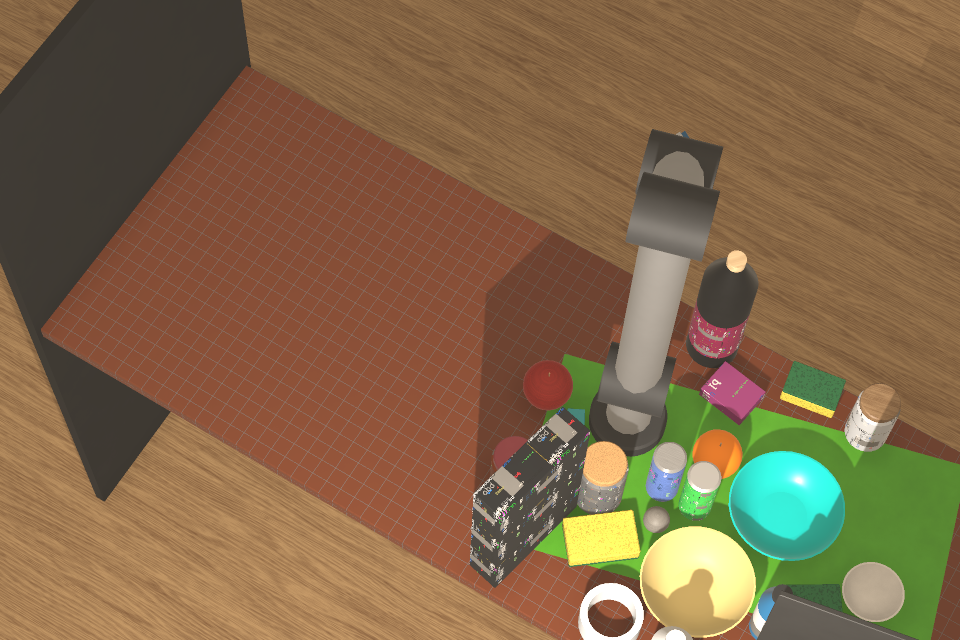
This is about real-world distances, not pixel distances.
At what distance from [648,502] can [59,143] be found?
3.569 feet

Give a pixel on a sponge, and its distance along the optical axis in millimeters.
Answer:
[812, 389], 3381 millimeters

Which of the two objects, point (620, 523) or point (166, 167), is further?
point (166, 167)

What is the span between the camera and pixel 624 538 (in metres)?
3.27

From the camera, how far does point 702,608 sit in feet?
10.65

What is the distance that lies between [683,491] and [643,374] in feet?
0.80

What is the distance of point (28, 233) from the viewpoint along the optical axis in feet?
10.53

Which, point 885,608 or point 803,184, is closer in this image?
point 885,608

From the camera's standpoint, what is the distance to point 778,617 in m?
2.89

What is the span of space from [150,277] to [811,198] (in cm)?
163.4

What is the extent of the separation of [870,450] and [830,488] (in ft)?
0.36

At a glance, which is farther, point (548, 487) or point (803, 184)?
point (803, 184)

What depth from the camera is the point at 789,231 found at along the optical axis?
4.45 meters

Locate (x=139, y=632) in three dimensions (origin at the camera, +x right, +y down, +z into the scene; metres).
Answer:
(-0.665, 0.610, 4.031)

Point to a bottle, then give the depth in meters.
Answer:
[722, 310], 3.238 meters

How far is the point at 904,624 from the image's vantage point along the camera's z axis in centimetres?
324.8

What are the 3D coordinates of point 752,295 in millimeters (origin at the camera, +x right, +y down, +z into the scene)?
(426, -38, 3227)

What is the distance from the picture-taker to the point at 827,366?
4.31 metres

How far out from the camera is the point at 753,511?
3.32 metres
